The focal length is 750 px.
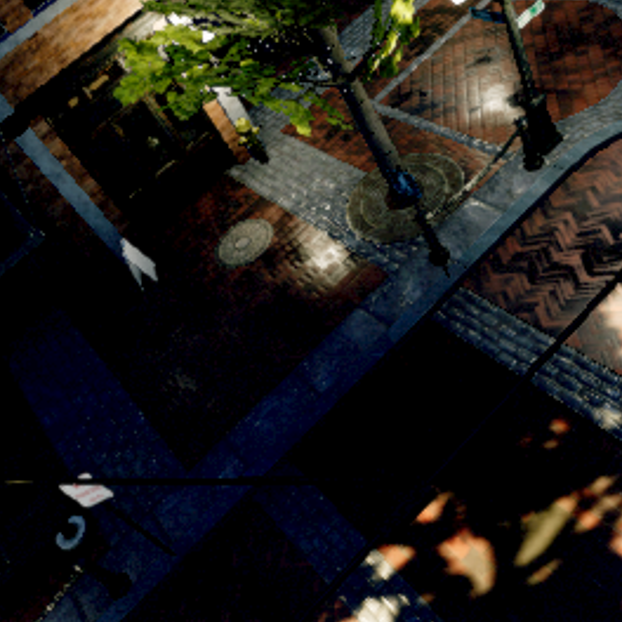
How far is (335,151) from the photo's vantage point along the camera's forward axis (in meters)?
12.6

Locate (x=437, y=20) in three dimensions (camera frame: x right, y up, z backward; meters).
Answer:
(2.39, 5.58, -13.85)

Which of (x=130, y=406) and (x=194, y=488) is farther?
(x=130, y=406)

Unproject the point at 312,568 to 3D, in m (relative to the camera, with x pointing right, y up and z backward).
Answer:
(0.01, -2.73, -8.50)

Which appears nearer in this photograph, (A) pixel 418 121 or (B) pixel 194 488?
(B) pixel 194 488

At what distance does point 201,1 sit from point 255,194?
16.1 ft

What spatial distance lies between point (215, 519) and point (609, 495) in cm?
438

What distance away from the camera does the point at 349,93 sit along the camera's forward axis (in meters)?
9.65

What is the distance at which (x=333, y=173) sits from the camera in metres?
12.3

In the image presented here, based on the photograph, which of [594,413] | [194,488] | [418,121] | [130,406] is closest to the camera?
[594,413]

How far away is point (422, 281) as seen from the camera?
1009 cm

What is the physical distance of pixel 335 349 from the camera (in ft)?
32.8

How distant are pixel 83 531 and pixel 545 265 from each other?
6774mm

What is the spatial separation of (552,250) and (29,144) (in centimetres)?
759

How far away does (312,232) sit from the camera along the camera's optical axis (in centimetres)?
1164

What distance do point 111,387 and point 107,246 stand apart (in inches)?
105

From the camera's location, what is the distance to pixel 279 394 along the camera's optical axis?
392 inches

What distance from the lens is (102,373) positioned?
38.2 ft

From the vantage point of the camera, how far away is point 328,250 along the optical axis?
1123cm

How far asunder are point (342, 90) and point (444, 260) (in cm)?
262

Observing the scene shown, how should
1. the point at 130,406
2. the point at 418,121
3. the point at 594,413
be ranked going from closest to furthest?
1. the point at 594,413
2. the point at 130,406
3. the point at 418,121

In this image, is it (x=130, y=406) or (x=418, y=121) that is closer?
(x=130, y=406)

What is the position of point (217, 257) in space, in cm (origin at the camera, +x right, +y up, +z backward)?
(-151, 92, -1213)
